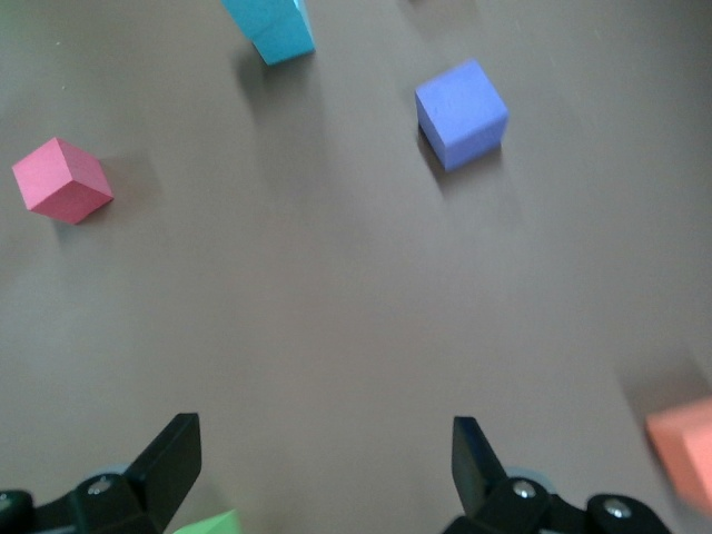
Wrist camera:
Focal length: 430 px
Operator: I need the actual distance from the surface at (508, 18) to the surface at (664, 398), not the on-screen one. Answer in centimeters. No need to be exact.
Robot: 39 centimeters
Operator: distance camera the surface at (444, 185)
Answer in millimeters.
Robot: 427 millimeters
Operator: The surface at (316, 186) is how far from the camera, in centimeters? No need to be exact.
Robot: 45 centimeters
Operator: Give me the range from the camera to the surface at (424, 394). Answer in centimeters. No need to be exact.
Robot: 40 centimeters
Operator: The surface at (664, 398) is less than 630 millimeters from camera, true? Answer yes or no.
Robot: yes
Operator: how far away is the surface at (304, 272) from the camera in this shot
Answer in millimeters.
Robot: 440 millimeters
